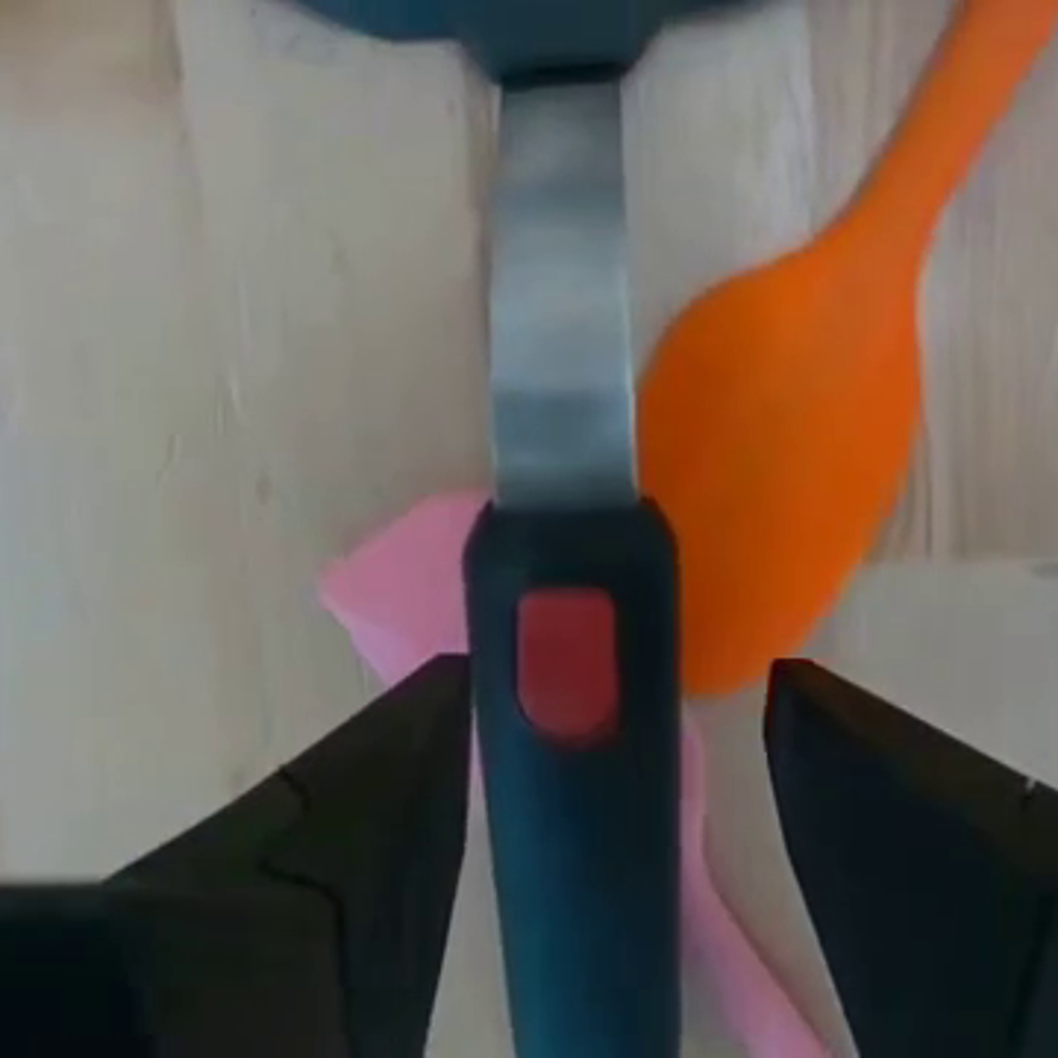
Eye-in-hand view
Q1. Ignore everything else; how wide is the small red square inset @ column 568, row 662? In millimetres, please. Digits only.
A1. 12

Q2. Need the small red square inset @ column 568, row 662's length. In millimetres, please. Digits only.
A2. 19

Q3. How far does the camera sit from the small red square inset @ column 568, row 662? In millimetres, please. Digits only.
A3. 113

